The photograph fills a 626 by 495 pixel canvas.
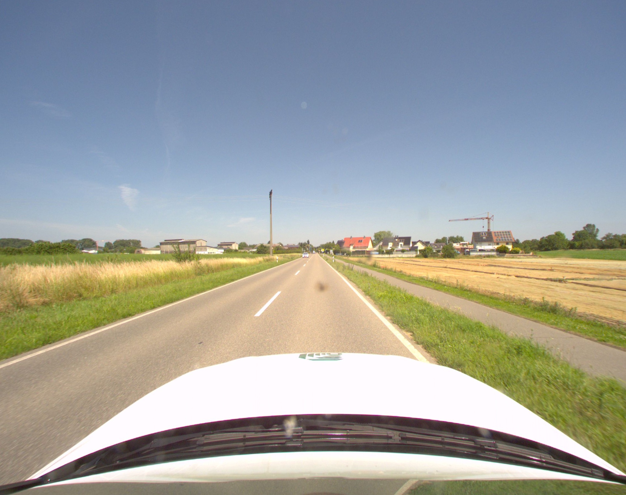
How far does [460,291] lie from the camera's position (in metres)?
12.9

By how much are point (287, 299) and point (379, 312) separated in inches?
125

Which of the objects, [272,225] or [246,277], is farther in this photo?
[272,225]

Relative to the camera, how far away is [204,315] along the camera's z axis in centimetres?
673

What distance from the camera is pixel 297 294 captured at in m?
9.65

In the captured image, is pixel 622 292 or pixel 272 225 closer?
pixel 622 292

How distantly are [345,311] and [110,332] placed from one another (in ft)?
16.9

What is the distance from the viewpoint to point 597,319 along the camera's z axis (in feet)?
28.6

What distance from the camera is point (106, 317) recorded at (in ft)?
20.9

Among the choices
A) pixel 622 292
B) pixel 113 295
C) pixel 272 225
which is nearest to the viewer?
pixel 113 295

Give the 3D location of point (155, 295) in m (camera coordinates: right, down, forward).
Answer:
(-5.41, 1.64, 9.19)

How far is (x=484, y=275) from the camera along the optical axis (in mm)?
24549

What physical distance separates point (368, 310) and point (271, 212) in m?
40.1

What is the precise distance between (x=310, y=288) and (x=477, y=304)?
259 inches

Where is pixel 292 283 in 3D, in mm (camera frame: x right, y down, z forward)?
(-1032, 1766, 13402)

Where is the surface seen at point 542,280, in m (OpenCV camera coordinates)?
(16.74, 2.37, 19.12)

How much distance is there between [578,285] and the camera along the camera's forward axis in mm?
16535

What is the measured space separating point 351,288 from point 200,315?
628cm

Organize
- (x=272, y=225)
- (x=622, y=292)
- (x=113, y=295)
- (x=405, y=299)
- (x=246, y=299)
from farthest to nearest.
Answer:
(x=272, y=225), (x=622, y=292), (x=113, y=295), (x=246, y=299), (x=405, y=299)

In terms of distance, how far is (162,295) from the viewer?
9105mm

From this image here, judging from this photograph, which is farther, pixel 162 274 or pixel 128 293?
pixel 162 274

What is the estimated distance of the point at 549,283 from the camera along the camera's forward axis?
58.6 ft

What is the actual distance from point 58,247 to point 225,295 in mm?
46202
